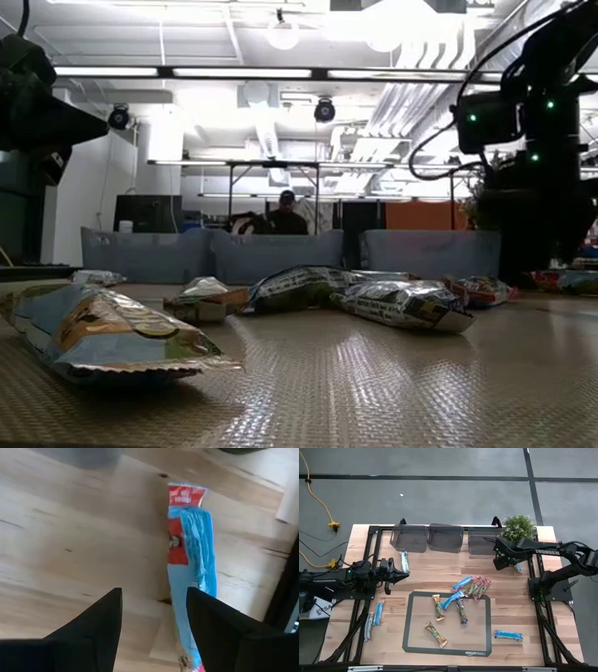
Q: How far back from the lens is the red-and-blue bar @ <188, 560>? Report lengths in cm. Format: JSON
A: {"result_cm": 12.5}
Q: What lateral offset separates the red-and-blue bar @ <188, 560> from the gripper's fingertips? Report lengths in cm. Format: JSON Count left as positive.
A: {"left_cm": -2.2}
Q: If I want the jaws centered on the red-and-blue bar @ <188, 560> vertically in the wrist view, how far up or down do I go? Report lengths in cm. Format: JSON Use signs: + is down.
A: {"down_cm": -1.2}
